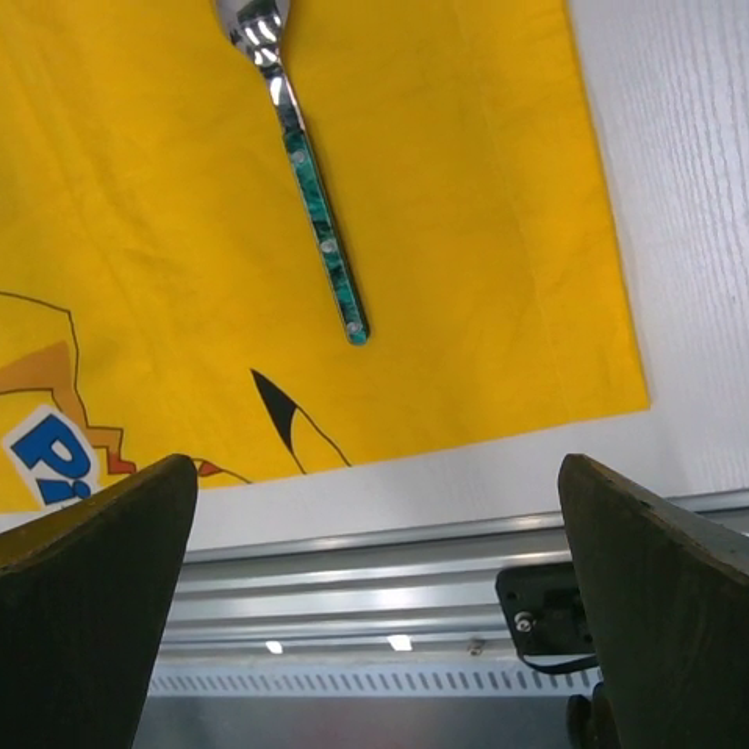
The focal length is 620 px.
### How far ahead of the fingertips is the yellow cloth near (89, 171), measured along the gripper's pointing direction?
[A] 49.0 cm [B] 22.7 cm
[B]

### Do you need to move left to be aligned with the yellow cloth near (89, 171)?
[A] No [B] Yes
[B]

